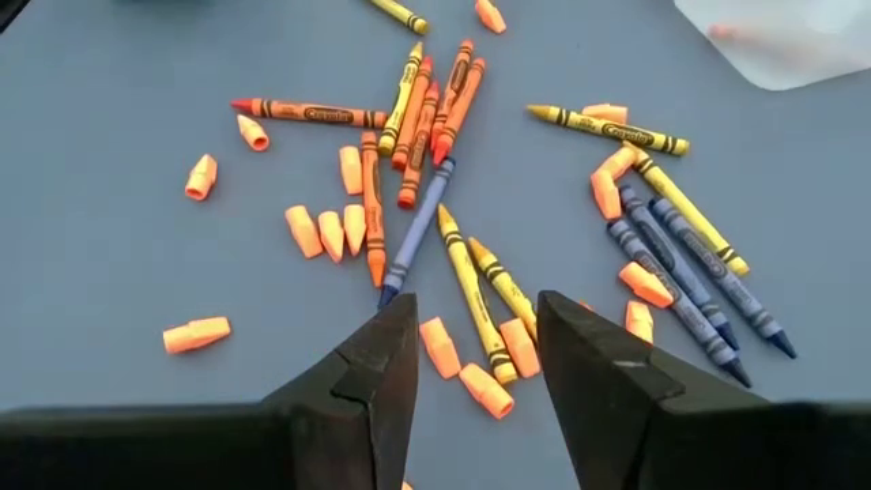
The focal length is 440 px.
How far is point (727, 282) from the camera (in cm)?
20.9
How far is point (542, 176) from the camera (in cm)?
24.2
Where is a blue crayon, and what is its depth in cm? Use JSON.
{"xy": [739, 294], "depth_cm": 20.6}
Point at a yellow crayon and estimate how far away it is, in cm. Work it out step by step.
Pixel: (467, 274)
Edges: (438, 206), (508, 382)
Size in pixels = √((508 − 438)² + (382 − 206)²) = 189 px
Real size ≈ 9.1 cm
Distance from the camera = focal length × real size / size in pixels = 440 × 9.1 / 189 = 21.2 cm
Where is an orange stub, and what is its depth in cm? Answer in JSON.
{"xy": [192, 335], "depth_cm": 18.7}
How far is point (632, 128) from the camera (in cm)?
25.2
